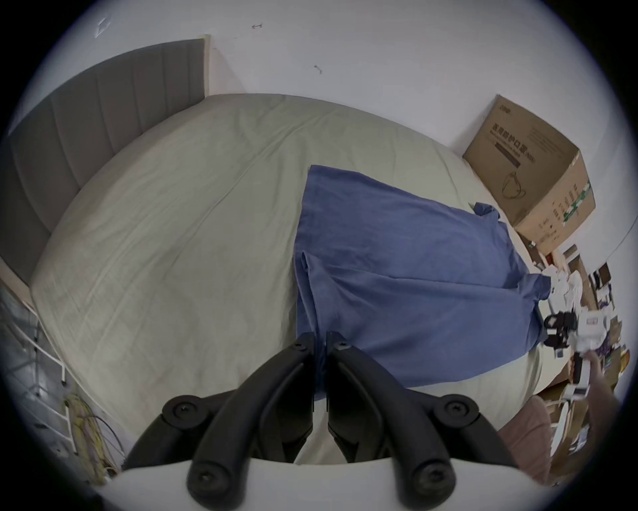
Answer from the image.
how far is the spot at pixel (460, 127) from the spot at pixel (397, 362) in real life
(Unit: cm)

120.8 centimetres.

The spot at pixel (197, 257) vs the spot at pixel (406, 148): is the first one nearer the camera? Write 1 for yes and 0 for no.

1

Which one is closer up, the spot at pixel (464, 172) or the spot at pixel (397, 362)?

The spot at pixel (397, 362).

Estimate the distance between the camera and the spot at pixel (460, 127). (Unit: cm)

69.8 centimetres.

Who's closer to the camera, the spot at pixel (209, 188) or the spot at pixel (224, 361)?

The spot at pixel (224, 361).

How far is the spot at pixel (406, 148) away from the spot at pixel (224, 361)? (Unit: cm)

73.6 centimetres.

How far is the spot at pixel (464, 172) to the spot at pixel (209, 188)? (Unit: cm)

91.8 centimetres.

